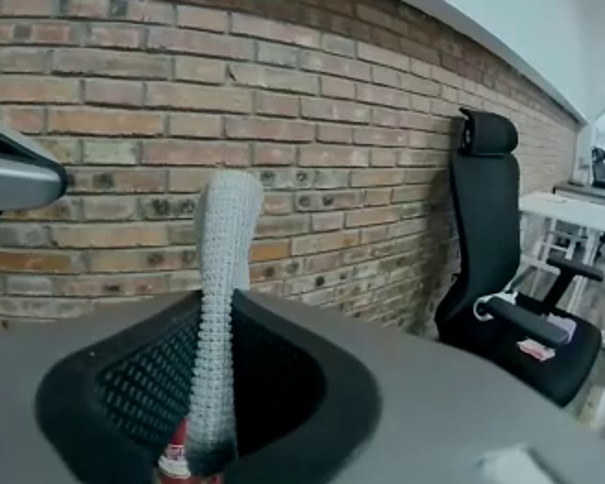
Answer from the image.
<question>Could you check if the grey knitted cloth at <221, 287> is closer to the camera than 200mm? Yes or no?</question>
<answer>Yes</answer>
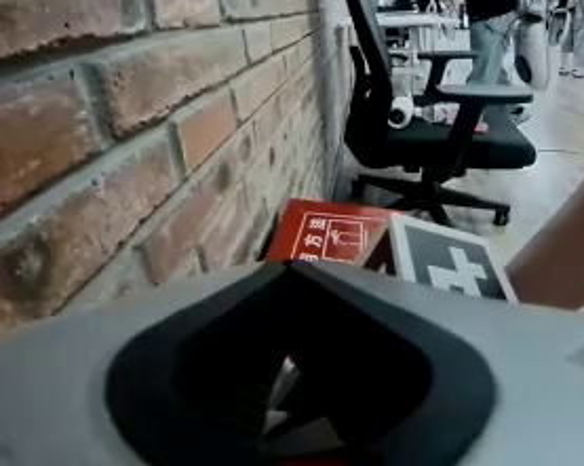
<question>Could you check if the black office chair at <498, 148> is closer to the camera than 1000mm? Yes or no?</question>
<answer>Yes</answer>
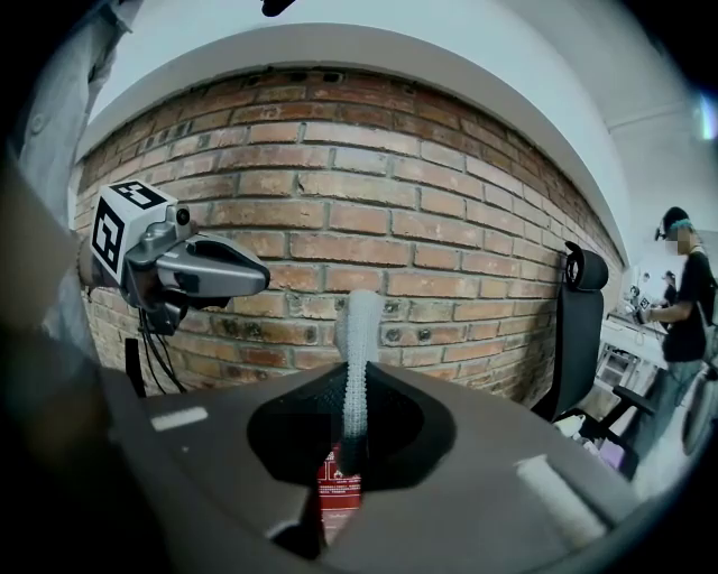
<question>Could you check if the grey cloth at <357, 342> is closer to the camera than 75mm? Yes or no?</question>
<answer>No</answer>
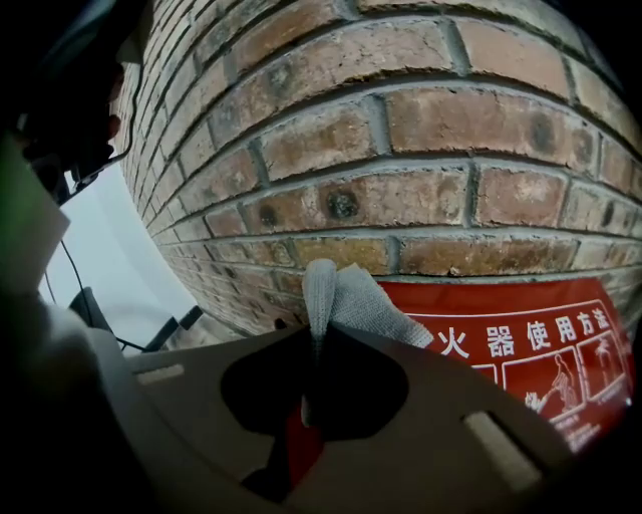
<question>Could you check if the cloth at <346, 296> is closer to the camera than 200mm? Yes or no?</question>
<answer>Yes</answer>
